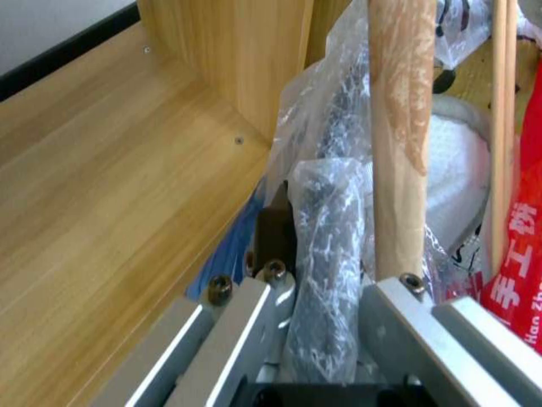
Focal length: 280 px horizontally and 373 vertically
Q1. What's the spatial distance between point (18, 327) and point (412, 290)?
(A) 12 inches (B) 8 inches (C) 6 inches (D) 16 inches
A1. D

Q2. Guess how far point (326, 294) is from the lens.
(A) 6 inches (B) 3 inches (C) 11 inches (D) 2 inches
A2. B

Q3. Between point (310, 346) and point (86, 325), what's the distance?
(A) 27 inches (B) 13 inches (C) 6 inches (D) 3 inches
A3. B

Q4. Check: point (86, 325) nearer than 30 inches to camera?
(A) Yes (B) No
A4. A

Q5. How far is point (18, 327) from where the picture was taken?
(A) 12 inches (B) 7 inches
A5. A

